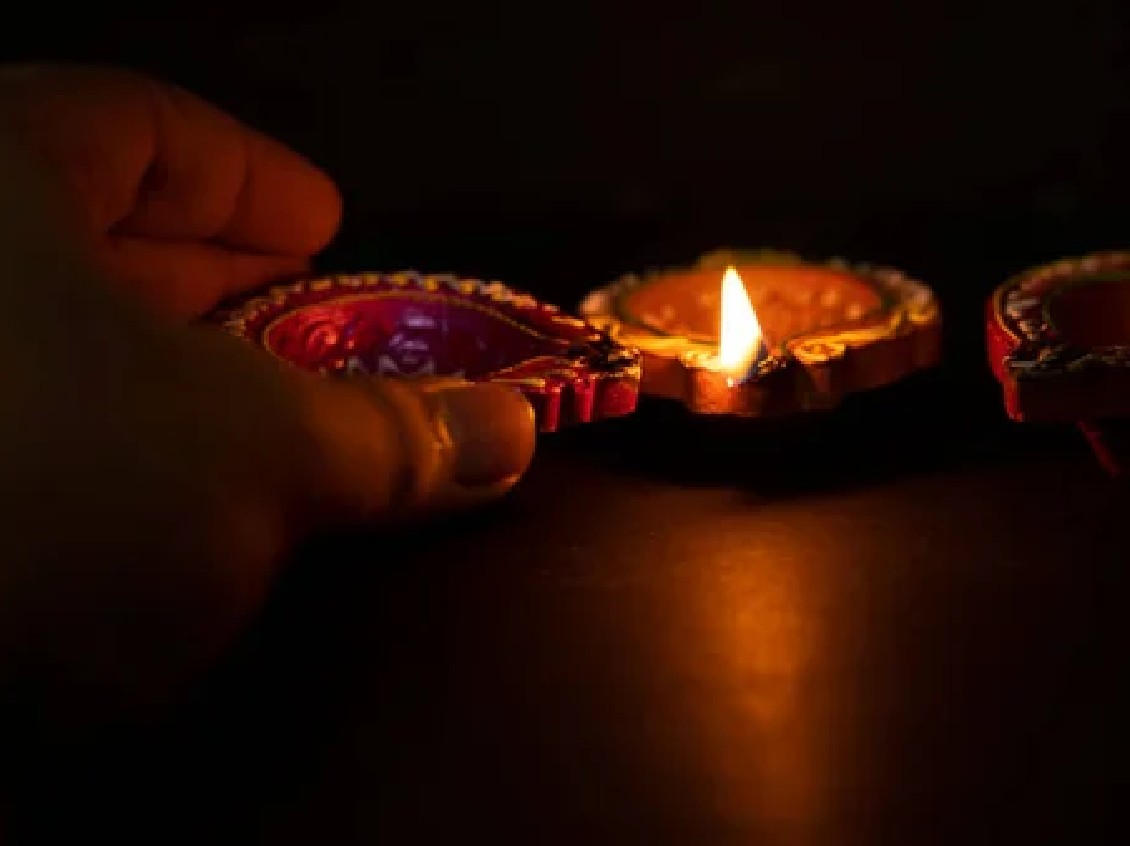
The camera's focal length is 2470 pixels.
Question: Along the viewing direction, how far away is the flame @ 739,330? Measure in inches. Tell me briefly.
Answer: The flame @ 739,330 is at a depth of 16.5 inches.

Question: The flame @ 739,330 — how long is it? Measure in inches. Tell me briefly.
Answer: Physically, the flame @ 739,330 is about 0.7 inches in length.

